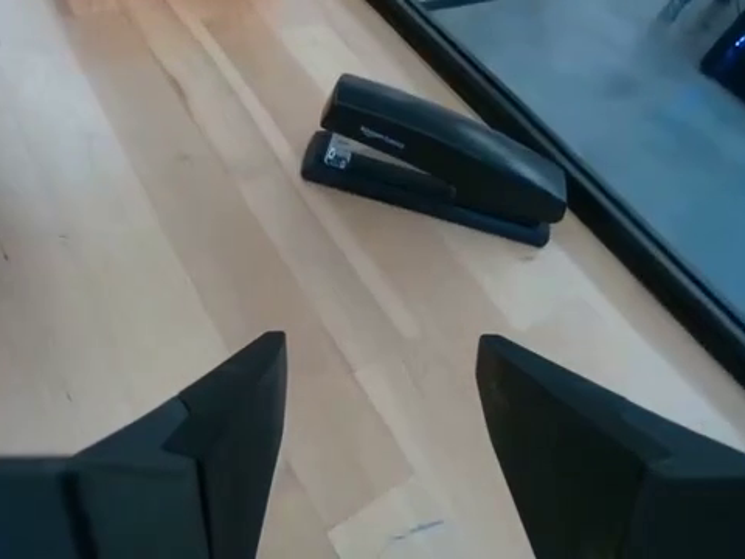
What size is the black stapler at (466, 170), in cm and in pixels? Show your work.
Real span ≈ 14.4 cm
Opposite edges: (322, 125), (565, 201)
Span in pixels = √((565 - 322)² + (201 - 125)²) = 255 px
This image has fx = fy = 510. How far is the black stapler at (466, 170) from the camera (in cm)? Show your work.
Distance = focal length × real span / span in pixels = 510 × 14.4 / 255 = 28.8 cm
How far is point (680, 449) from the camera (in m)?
0.062
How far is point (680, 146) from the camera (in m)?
1.956
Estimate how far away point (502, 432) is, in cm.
9.3
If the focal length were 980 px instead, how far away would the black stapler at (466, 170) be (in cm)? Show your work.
Distance = focal length × real span / span in pixels = 980 × 14.4 / 255 = 55.3 cm
